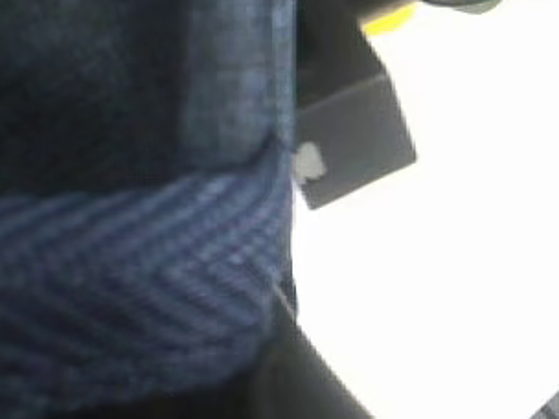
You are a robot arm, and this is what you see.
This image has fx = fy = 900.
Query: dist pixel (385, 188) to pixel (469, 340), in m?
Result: It's about 0.067 m.
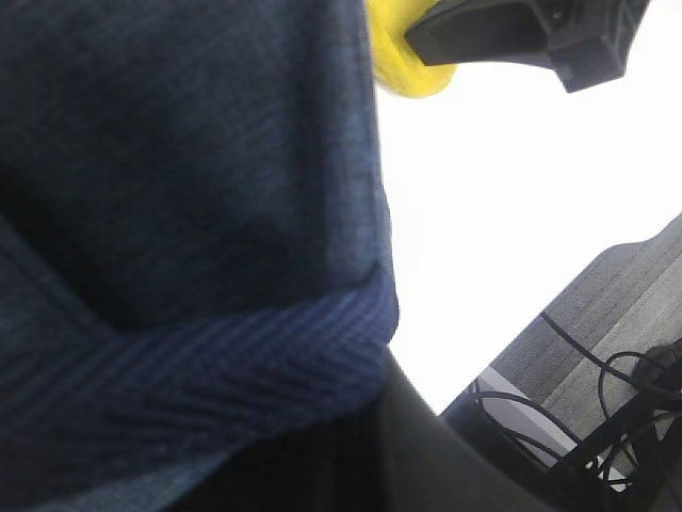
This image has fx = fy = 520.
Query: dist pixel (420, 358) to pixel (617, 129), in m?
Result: It's about 0.220 m.
